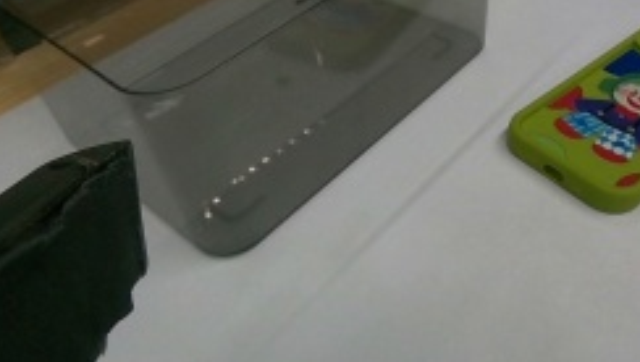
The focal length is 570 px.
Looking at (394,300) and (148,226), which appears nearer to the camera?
(394,300)

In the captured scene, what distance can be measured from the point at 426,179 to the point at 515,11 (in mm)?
169

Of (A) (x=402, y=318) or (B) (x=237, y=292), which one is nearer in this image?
(A) (x=402, y=318)

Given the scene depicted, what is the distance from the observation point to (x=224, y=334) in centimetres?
24.6

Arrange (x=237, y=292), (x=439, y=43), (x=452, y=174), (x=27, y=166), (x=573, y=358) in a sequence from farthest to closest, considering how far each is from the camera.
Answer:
(x=27, y=166)
(x=439, y=43)
(x=452, y=174)
(x=237, y=292)
(x=573, y=358)

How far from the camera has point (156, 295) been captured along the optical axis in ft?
0.868

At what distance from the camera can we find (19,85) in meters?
0.399

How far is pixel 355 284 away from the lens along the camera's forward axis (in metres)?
0.252

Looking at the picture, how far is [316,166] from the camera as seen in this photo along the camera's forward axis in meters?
0.279

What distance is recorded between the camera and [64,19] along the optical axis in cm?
33.3

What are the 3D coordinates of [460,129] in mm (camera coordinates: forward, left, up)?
(307, -78, 28)

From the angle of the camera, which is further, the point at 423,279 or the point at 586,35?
the point at 586,35

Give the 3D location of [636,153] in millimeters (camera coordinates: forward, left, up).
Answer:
(263, -153, 13)

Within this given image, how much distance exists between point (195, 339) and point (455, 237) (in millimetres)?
121

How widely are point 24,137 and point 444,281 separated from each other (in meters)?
0.265

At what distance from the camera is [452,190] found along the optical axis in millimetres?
280

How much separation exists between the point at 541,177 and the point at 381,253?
0.091 meters

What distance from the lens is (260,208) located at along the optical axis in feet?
0.869

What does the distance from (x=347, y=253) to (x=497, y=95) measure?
135mm

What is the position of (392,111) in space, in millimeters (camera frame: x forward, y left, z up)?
(306, -40, 38)

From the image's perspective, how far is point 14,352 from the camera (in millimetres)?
65

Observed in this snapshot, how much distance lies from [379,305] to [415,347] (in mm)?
24

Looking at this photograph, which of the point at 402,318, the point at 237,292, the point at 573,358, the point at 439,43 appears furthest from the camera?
the point at 439,43
